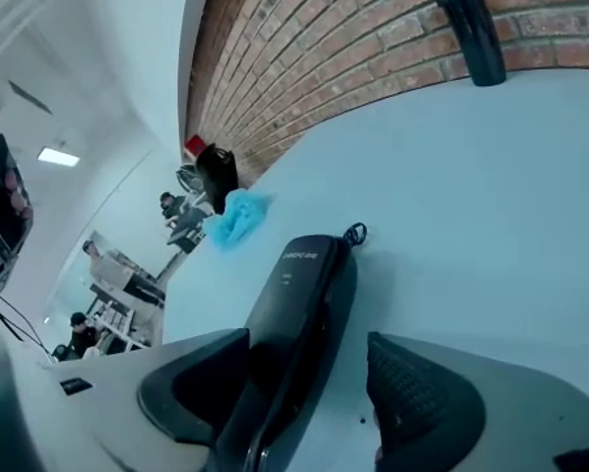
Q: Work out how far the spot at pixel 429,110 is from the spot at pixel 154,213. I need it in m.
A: 4.857
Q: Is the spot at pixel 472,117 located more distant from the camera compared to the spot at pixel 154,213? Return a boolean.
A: False
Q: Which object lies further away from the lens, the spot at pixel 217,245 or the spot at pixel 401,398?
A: spot at pixel 217,245
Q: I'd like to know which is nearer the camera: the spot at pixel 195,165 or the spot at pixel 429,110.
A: spot at pixel 429,110
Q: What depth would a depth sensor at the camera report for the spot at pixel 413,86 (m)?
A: 0.365
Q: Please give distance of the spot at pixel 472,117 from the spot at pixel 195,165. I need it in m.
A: 1.288
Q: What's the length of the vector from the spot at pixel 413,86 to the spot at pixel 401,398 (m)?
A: 0.584
